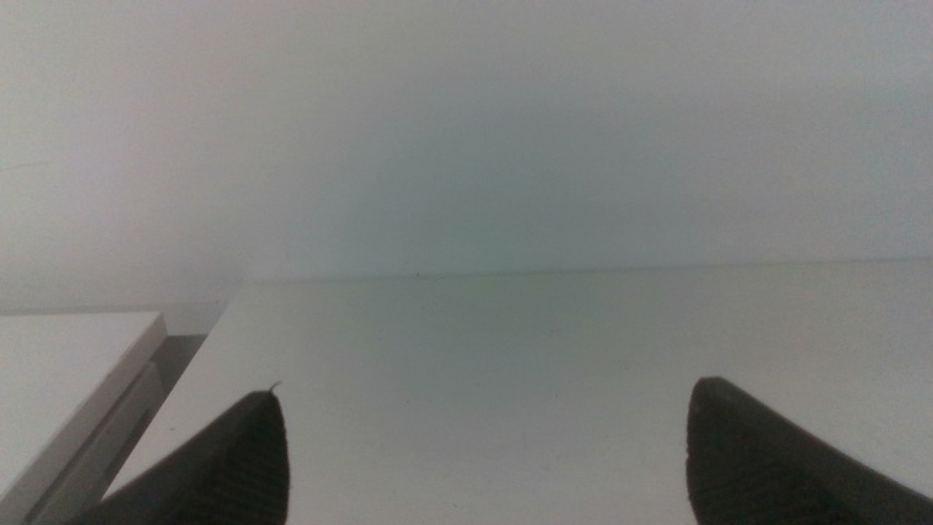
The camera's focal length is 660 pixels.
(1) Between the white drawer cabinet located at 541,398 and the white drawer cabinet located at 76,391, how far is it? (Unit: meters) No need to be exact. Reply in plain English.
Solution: My estimate is 0.34 m.
